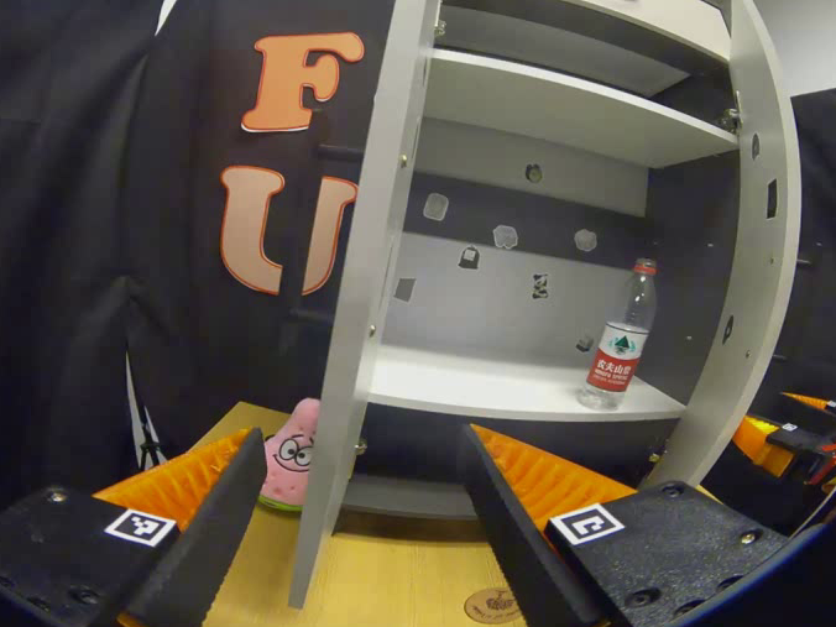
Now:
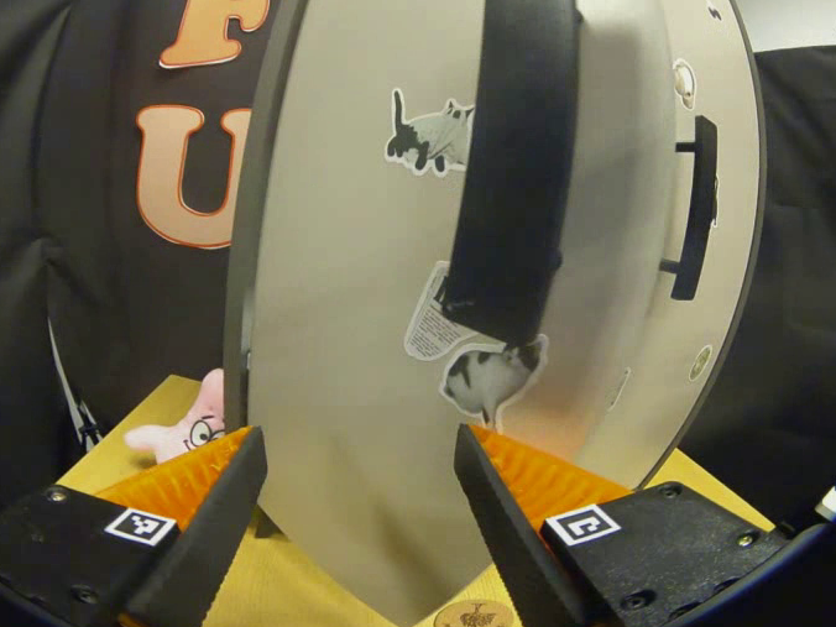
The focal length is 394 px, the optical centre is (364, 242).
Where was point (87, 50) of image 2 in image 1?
[168, 104]
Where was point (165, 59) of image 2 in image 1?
[246, 123]
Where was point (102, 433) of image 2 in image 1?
[165, 452]
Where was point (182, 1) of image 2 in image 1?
[258, 64]
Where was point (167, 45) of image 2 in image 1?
[247, 108]
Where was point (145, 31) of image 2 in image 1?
[222, 88]
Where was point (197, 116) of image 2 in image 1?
[278, 179]
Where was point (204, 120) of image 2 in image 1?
[285, 183]
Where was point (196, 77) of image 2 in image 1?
[275, 141]
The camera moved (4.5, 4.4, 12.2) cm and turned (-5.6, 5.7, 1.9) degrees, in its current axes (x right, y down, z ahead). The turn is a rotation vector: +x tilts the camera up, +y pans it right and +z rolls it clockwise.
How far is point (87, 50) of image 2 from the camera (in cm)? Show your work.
Same point in image 1: (168, 104)
Lens distortion: too large to triangulate
Depth ≈ 62.7 cm
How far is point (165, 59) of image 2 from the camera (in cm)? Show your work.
Same point in image 1: (246, 123)
Lens distortion: too large to triangulate
Depth ≈ 68.8 cm
